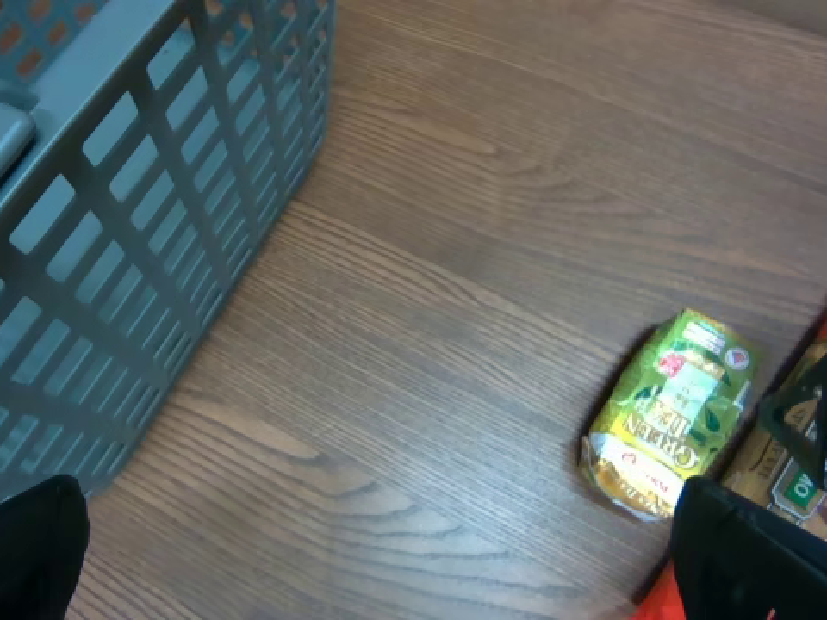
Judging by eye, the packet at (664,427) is 34.6 centimeters from the camera.
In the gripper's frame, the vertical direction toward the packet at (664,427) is down.
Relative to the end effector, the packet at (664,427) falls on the right.
